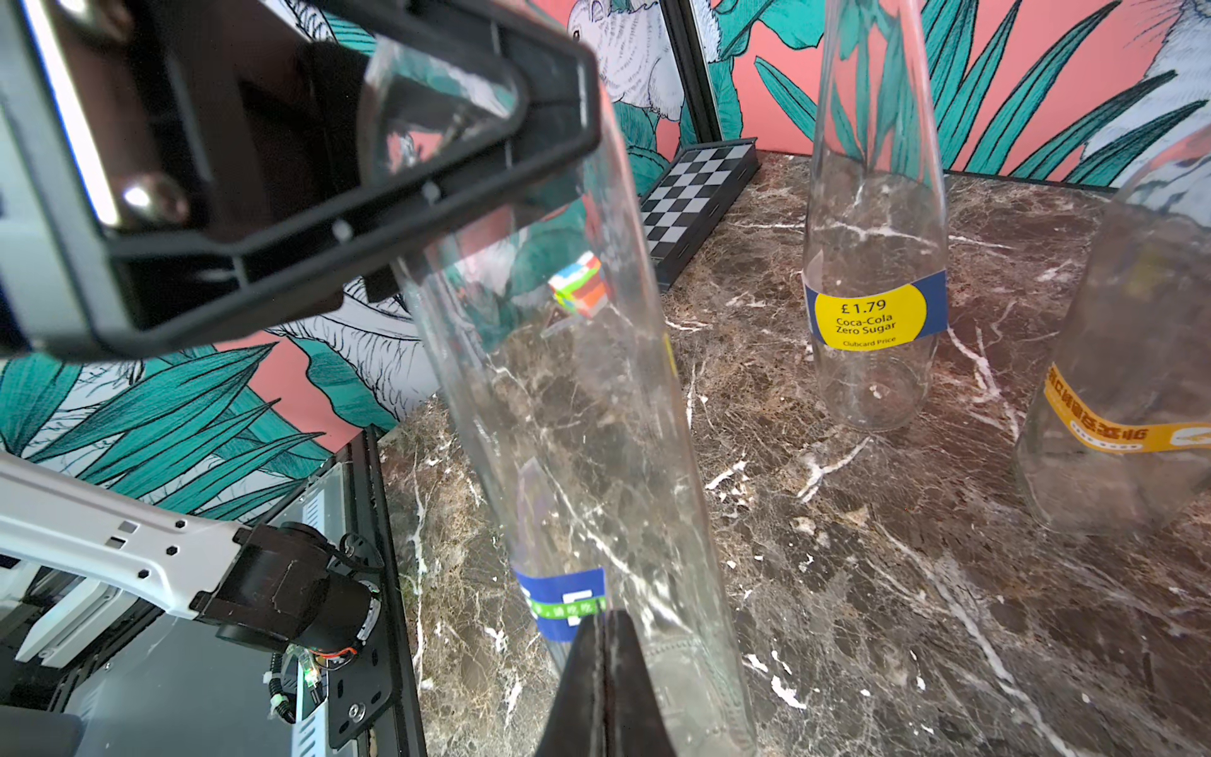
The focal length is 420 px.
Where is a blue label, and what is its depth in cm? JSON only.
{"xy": [562, 598], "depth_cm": 10.5}
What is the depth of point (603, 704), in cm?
6.9
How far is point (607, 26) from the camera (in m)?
0.596
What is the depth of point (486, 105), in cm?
7.4
